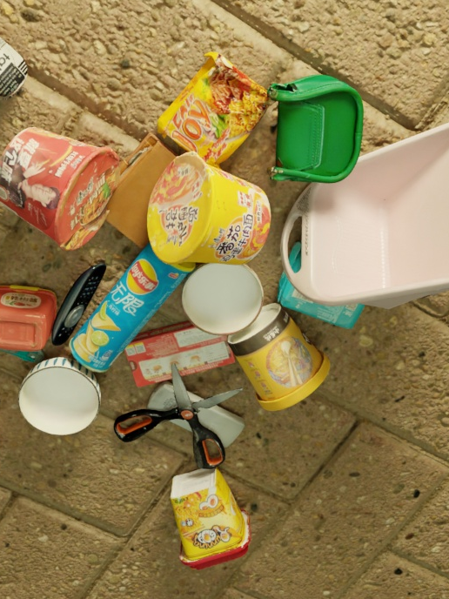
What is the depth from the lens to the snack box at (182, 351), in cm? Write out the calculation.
Opposite edges: (129, 362), (226, 337)
Real size across the view ≈ 14.8 cm
Size in pixels = √((226 − 129)² + (362 − 337)²) = 100 px
Focal length ≈ 800 px
Distance from the camera = focal length × real size / size in pixels = 800 × 14.8 / 100 = 118.4 cm
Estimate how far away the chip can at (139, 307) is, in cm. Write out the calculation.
Opposite edges: (166, 263), (81, 364)
Real size across the view ≈ 18.3 cm
Size in pixels = √((166 − 81)² + (364 − 263)²) = 132 px
Distance from the camera = focal length × real size / size in pixels = 800 × 18.3 / 132 = 110.9 cm
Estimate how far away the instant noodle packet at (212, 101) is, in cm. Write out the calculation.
Opposite edges: (241, 71), (184, 150)
Real size across the view ≈ 12.5 cm
Size in pixels = √((241 − 184)² + (150 − 71)²) = 97 px
Distance from the camera = focal length × real size / size in pixels = 800 × 12.5 / 97 = 103.1 cm
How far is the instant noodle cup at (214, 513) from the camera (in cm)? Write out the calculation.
Opposite edges: (210, 469), (210, 566)
Real size across the view ≈ 15.4 cm
Size in pixels = 566 − 469 = 97 px
Distance from the camera = focal length × real size / size in pixels = 800 × 15.4 / 97 = 127.0 cm
